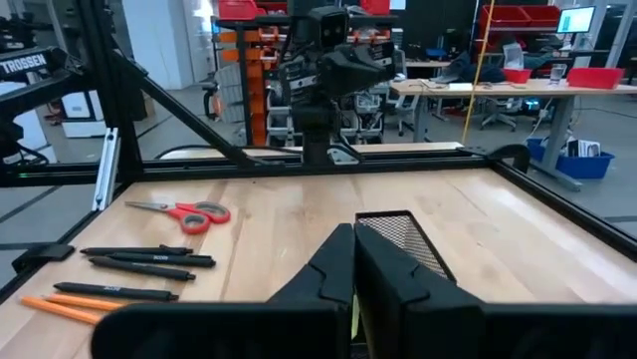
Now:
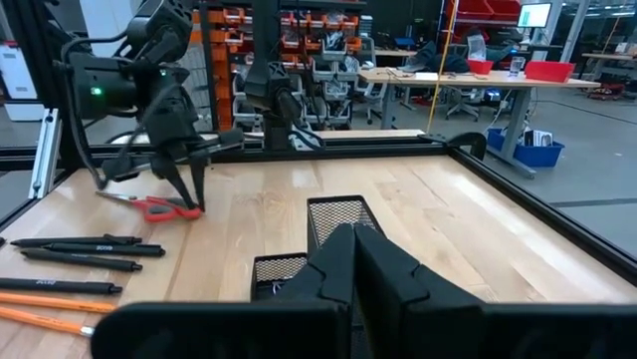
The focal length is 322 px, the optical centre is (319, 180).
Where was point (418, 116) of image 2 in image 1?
[451, 127]
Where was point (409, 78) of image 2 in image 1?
[442, 89]
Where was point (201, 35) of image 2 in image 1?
[237, 53]
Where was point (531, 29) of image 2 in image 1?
[573, 34]
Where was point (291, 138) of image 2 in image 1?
[329, 152]
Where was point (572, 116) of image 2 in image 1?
[623, 124]
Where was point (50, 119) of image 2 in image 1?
[111, 137]
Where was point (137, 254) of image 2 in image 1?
[190, 265]
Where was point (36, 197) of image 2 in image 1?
[98, 210]
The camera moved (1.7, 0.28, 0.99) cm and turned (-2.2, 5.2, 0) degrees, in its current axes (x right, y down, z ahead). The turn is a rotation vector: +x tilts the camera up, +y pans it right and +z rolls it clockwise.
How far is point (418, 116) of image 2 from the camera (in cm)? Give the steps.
Same point in image 1: (451, 127)
Lens distortion: small
Corrected for the turn = (451, 127) rotated by (2.2, -5.2, 0) degrees = (419, 116)
Shift in x = 419 − 418 = 1 px, too small to triangulate
Depth by eye ≈ 384.2 cm
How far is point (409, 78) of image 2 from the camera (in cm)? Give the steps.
Same point in image 1: (442, 89)
Lens distortion: small
Corrected for the turn = (442, 89) rotated by (2.2, -5.2, 0) degrees = (411, 78)
Shift in x = 411 − 409 = 2 px, too small to triangulate
Depth by eye ≈ 223.3 cm
